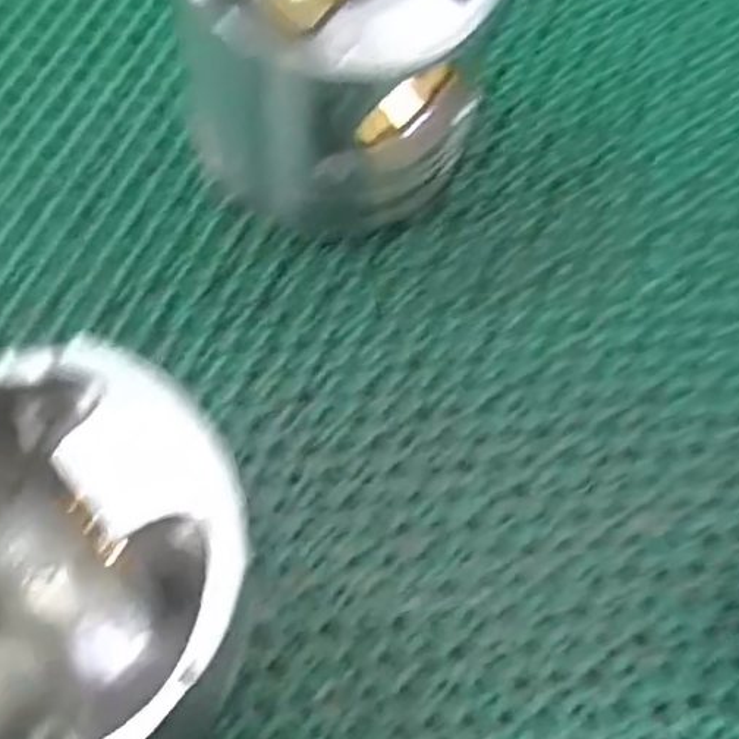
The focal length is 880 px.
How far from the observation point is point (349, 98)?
29.2cm

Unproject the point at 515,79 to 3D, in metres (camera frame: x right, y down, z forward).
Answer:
(0.063, -0.127, 0.397)

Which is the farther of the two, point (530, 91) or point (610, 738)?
point (530, 91)

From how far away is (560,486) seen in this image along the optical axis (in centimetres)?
31.5

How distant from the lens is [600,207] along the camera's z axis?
0.368 meters

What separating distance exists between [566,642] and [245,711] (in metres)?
0.106

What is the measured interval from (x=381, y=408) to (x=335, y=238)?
0.243 ft

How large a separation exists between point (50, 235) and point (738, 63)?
308 mm

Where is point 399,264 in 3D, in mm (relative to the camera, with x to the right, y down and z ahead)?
(11, -41, 350)

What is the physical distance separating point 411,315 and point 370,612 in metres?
0.113

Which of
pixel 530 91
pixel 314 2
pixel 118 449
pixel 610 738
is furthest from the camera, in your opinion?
pixel 530 91

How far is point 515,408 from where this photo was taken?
0.327 metres

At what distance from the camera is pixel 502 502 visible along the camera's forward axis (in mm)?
311

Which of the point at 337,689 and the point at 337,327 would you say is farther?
the point at 337,327

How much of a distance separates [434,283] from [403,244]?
0.83 inches

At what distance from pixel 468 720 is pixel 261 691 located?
6.6 centimetres

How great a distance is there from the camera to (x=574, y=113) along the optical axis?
0.390 meters

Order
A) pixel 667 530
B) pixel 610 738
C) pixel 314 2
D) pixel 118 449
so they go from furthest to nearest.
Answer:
pixel 314 2
pixel 667 530
pixel 610 738
pixel 118 449

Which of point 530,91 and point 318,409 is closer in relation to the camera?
point 318,409

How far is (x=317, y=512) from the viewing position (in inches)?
12.01

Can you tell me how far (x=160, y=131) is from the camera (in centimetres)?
36.9

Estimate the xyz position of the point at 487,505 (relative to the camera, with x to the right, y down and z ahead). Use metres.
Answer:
(0.040, 0.047, 0.310)

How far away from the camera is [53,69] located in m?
0.381
